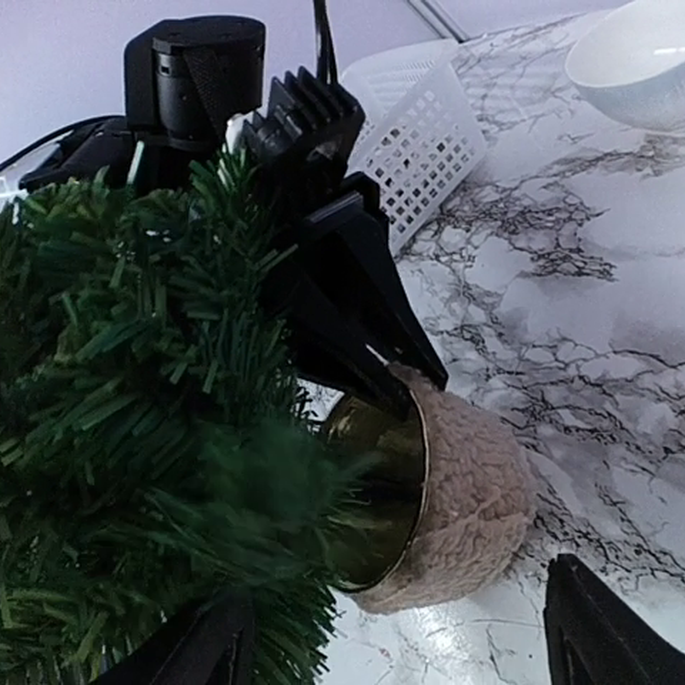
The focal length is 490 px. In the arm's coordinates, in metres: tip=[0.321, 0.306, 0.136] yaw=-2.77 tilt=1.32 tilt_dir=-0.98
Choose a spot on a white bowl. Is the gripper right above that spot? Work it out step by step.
White bowl: pixel (621, 67)
Spot straight below the gripper: (605, 631)
Gap right in the image ≈ 0.145 m
Gap up in the image ≈ 0.308 m
Image right, in the arm's axes = (cos(yaw), sin(yaw)) = (cos(-2.77), sin(-2.77)) = (-0.932, -0.363)
Image up, in the arm's axes = (-sin(yaw), cos(yaw)) = (0.363, -0.932)
Move = gap right × image right + gap up × image up = 0.145 × (-0.932, -0.363) + 0.308 × (0.363, -0.932) = (-0.023, -0.340) m
Target = tip + move = (0.321, 0.306) + (-0.023, -0.340) = (0.298, -0.034) m
Distance to move = √((-0.023)² + (-0.340)²) = 0.341 m
Lined up (within 0.02 m)? 0.341 ≥ 0.02, so no
